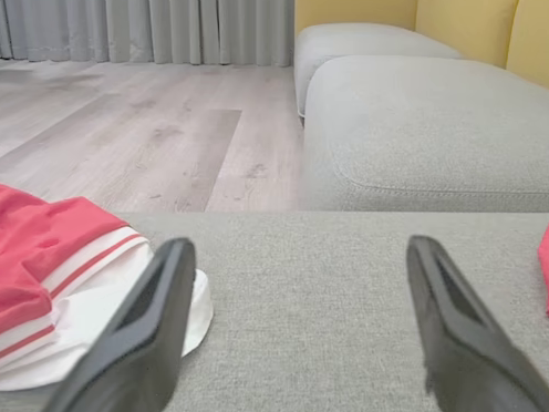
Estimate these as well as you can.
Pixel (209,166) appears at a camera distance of 174.9 centimeters.
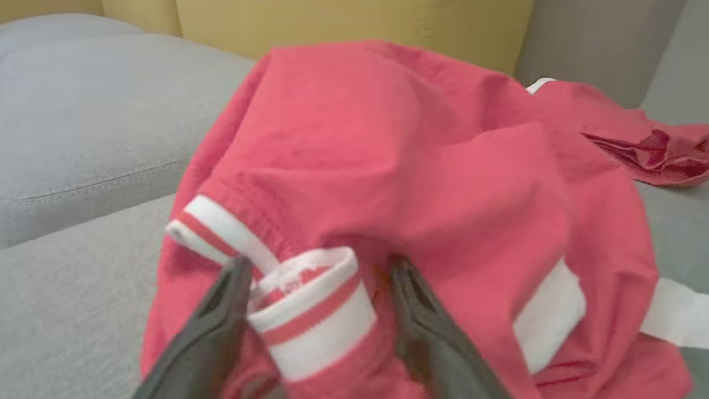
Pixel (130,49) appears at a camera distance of 86.1 centimeters.
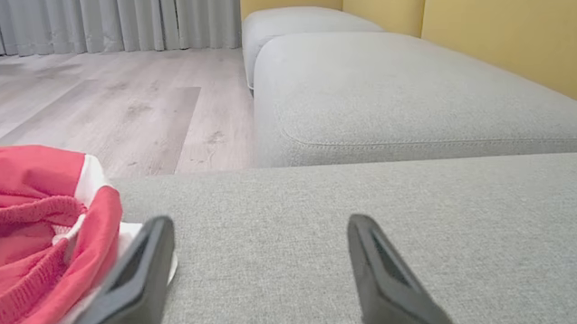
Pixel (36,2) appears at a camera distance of 336.6 centimeters.
